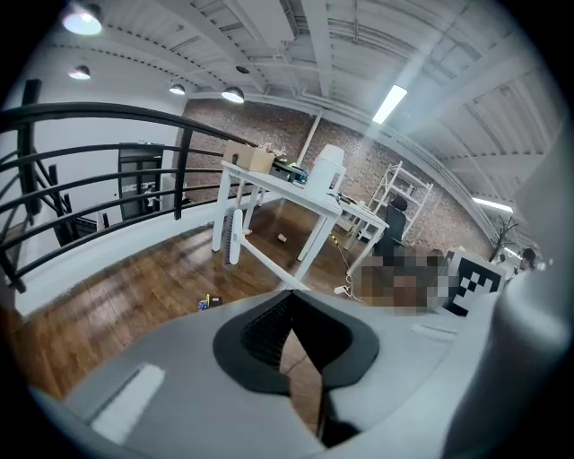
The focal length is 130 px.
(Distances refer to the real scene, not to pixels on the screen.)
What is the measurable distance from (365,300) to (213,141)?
577.4cm

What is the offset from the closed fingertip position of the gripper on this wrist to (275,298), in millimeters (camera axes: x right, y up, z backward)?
(-17, 0, 17)

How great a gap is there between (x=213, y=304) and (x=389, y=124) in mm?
4347

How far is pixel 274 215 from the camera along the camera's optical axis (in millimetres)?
2377

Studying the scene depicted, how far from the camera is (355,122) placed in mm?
2734

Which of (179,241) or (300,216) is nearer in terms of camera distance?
(179,241)

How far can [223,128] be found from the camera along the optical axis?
3.694 metres

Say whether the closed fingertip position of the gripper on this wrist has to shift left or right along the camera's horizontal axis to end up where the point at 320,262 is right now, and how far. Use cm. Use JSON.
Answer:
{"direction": "right", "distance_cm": 39.2}

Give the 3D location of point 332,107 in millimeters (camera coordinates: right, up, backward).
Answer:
(1063, 2862, -2544)

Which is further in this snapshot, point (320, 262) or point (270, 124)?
point (270, 124)

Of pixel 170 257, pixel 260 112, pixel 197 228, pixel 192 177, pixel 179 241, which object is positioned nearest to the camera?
pixel 170 257

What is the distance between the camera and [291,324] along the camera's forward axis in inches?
3.94

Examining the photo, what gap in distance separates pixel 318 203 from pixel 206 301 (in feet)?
2.968

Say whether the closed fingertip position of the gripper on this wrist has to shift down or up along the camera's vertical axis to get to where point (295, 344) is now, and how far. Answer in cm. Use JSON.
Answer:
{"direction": "down", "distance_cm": 68.5}

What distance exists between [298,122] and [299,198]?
3542 mm

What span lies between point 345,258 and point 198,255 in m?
1.877

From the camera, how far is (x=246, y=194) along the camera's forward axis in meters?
2.189

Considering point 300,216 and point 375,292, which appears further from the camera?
point 300,216

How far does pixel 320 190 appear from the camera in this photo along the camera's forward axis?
0.799 meters

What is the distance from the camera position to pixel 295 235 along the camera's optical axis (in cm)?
199.5

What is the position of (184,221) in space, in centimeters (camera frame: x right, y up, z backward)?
(-101.4, 4.0, -113.7)

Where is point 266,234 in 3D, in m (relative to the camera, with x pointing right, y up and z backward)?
(-0.272, -0.109, -1.720)

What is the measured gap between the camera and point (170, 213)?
108.0 centimetres

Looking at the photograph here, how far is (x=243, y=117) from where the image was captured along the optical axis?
3433 mm

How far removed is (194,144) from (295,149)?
408.3 cm

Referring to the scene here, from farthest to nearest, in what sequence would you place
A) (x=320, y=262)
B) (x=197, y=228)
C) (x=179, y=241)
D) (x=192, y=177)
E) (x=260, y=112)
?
(x=192, y=177), (x=260, y=112), (x=320, y=262), (x=197, y=228), (x=179, y=241)

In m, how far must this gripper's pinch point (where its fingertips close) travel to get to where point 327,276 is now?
1.458
